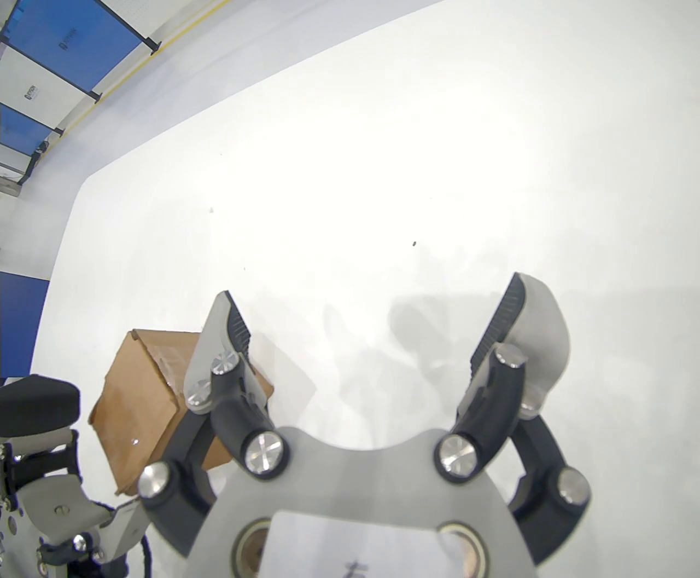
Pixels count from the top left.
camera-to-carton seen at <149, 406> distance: 153 millimetres
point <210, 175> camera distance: 329 millimetres
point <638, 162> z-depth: 148 millimetres
